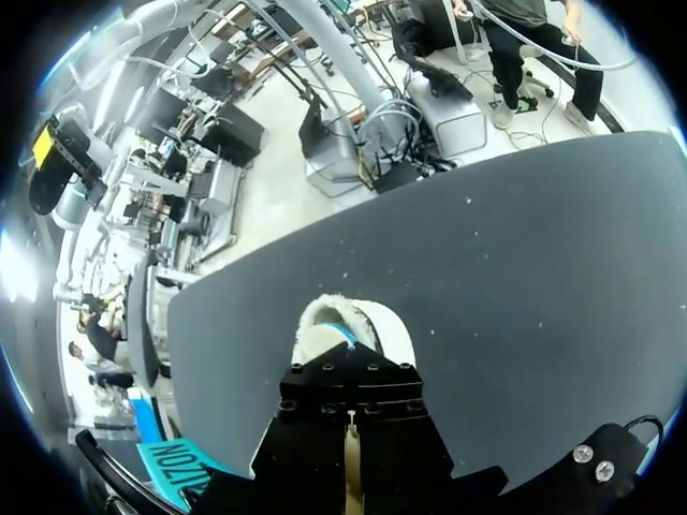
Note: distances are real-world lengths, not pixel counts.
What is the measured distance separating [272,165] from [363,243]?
1688 mm

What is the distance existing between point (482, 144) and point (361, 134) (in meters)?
0.519

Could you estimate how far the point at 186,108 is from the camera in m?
2.542

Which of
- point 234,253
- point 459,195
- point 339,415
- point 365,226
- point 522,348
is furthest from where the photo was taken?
point 234,253

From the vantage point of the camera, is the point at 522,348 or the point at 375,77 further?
the point at 375,77

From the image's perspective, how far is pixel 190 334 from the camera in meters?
0.351

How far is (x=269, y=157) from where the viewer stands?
1.639 m

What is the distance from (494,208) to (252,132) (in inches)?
85.70

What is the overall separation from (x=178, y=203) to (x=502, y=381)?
2.486m

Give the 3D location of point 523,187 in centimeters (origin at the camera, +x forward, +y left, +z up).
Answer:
(14.0, -14.4, 6.3)

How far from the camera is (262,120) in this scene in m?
1.950

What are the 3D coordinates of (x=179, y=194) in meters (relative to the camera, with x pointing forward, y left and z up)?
(1.522, 1.503, 0.610)

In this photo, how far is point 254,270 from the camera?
273mm

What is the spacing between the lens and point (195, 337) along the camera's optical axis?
0.335 metres

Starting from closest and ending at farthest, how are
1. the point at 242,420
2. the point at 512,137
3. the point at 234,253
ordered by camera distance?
the point at 242,420 < the point at 512,137 < the point at 234,253

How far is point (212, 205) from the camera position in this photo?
1.544 m

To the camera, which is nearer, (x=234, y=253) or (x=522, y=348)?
(x=522, y=348)

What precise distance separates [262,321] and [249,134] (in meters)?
2.028

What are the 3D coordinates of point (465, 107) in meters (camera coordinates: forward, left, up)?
(0.618, -0.432, 0.583)

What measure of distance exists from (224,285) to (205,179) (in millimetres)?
1686

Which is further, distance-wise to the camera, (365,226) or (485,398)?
(365,226)

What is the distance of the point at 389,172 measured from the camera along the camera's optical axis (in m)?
0.912

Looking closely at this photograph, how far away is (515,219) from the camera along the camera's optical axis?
140 millimetres
